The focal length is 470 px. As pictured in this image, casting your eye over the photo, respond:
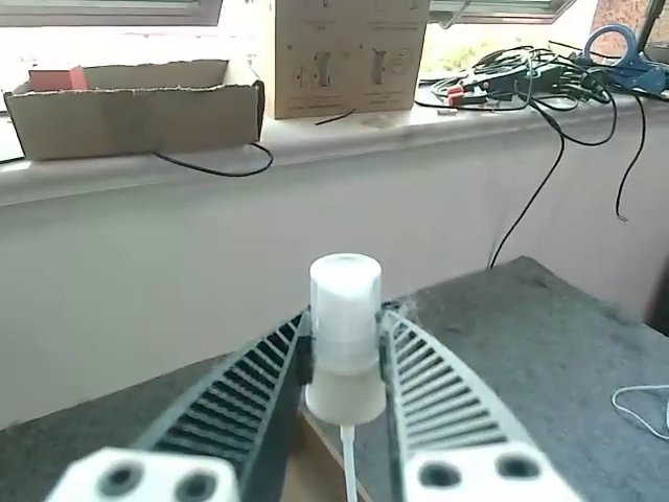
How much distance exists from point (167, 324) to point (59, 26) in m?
0.58

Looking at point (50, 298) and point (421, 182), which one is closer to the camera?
point (50, 298)

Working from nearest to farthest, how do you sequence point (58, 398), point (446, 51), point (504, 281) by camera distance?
1. point (58, 398)
2. point (504, 281)
3. point (446, 51)

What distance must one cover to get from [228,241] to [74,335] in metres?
0.17

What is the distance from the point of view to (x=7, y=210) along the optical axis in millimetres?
390

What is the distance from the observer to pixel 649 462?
453 millimetres

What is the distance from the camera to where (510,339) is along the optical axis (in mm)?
615

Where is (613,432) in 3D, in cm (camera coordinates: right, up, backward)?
(28.7, -18.8, -48.6)

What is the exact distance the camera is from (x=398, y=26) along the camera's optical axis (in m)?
0.52

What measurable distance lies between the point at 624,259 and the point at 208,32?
0.96m

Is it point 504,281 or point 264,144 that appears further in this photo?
point 504,281

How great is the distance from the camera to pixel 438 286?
0.72 metres

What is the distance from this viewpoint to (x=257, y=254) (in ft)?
1.75

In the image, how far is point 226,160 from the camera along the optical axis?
421 millimetres

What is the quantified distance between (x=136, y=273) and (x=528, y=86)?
534mm

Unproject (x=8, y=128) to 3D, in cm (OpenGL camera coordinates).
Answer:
(-29.2, 10.9, -42.4)

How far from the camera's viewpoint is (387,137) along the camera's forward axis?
51.7cm

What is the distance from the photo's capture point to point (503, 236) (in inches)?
29.75

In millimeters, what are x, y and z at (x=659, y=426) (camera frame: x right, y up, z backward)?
(340, -184, -492)

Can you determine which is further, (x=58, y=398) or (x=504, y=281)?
(x=504, y=281)

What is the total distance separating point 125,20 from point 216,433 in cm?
88.7

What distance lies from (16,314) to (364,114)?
1.334ft

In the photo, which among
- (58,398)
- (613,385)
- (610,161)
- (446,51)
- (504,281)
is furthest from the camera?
(446,51)
